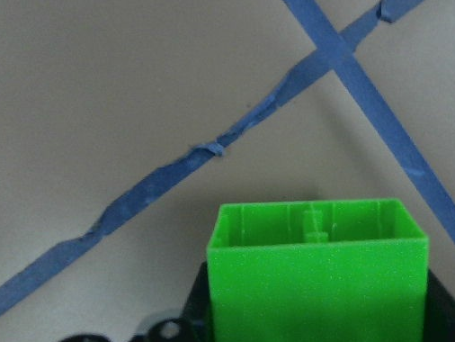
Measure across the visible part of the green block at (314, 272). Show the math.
True size ~ 6.2 cm
Endpoints: (209, 272), (426, 272)
Apparent size = 426 - 209 = 217 px
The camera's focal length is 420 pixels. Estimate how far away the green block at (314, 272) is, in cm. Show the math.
Depth = focal length * true size / apparent size = 420 * 6.2 / 217 = 12.0 cm
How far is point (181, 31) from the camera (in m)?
0.161
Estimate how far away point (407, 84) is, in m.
0.169
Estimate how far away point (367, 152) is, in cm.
17.3
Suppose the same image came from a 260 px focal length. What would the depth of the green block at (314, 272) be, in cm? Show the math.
Depth = focal length * true size / apparent size = 260 * 6.2 / 217 = 7.4 cm
